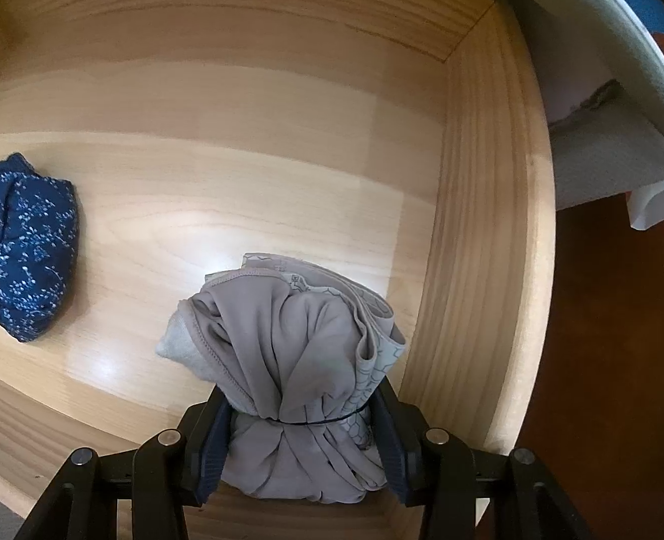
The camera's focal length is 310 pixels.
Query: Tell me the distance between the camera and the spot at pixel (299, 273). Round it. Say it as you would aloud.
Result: Nine centimetres
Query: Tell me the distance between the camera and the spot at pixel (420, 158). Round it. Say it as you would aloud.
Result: Fifteen centimetres
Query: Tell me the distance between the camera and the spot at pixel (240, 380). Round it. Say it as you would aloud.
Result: Eight centimetres
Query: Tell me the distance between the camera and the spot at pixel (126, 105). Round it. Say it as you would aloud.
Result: Twelve centimetres
